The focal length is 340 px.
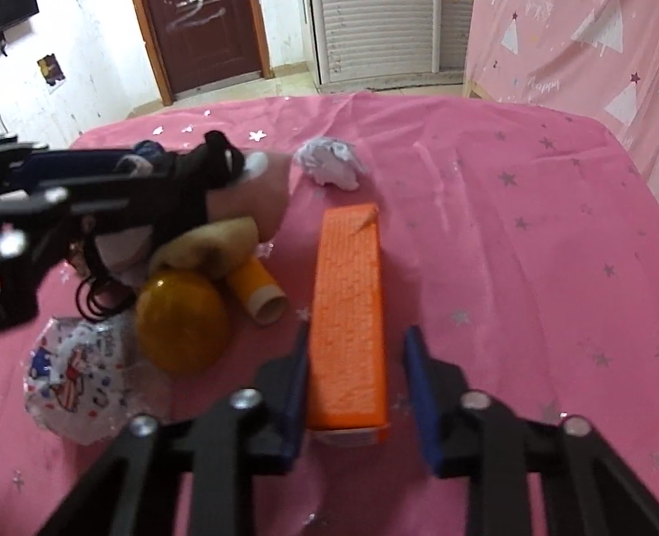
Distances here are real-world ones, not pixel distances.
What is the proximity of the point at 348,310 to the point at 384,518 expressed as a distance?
0.07m

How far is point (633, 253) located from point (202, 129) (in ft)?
1.07

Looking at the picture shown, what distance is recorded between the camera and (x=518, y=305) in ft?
0.43

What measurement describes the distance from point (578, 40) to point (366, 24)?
1.27m

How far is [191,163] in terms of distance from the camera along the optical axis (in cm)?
12.0

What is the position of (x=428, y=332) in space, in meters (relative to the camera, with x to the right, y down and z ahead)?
(0.039, 0.026, 0.130)

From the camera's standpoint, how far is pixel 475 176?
0.610ft

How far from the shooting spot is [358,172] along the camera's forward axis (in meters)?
0.20

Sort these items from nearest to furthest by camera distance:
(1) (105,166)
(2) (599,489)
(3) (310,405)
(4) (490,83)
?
(2) (599,489) < (3) (310,405) < (1) (105,166) < (4) (490,83)

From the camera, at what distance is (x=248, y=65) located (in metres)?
2.26

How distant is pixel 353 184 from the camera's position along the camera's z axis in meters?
0.18

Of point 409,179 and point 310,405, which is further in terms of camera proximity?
point 409,179

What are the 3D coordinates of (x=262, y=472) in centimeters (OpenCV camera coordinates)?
(-1.7, 4.8, 7.0)

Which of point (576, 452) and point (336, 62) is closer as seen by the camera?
point (576, 452)

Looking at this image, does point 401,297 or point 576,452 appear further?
point 401,297

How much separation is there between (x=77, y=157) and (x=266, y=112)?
186mm

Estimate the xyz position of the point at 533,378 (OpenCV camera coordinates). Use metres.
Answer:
(0.077, 0.043, 0.110)

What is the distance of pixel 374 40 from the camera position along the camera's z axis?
1.71 metres

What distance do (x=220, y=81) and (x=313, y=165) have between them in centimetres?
268.5

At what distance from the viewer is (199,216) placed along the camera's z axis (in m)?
0.13

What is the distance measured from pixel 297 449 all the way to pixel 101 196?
0.09 metres

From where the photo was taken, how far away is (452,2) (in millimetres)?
1530

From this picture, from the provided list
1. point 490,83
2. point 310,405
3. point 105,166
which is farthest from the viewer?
point 490,83
